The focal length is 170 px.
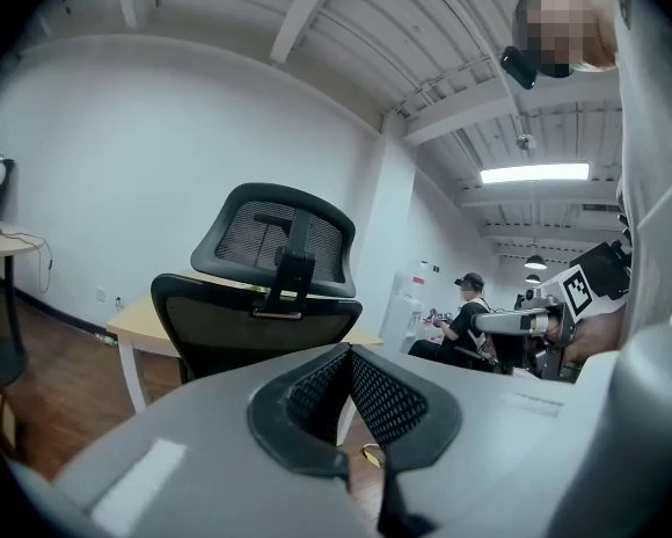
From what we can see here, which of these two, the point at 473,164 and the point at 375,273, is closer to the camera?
the point at 375,273

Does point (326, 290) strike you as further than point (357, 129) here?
No

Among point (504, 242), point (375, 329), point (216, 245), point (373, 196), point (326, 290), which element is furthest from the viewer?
point (504, 242)

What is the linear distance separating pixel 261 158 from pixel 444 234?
2.921 metres

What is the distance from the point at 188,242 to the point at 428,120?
2480 mm

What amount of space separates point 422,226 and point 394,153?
1156 millimetres

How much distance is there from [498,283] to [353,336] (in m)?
6.223

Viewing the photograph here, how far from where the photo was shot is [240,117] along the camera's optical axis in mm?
1051

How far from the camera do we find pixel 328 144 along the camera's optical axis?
4.828 ft

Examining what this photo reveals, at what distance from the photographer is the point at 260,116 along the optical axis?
112.3cm

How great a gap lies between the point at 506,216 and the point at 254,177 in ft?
15.872

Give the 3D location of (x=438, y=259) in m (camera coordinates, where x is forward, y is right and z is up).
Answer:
(2.698, 1.749, 0.160)

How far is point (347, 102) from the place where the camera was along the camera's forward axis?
137.9 cm

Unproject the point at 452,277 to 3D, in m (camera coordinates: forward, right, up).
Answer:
(3.086, 2.330, -0.192)

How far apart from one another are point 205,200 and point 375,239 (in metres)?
1.479

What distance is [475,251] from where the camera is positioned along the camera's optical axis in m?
3.605

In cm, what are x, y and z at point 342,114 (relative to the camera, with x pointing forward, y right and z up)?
(145.1, 4.5, 161.7)

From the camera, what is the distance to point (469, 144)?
1.614m

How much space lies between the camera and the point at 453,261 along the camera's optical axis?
3.020m

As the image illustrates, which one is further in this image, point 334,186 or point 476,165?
point 476,165

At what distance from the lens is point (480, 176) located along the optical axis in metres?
2.116

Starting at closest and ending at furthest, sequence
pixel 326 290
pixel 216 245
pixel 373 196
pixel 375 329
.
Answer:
pixel 216 245 → pixel 326 290 → pixel 373 196 → pixel 375 329

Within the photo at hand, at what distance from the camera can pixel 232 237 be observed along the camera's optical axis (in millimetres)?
303
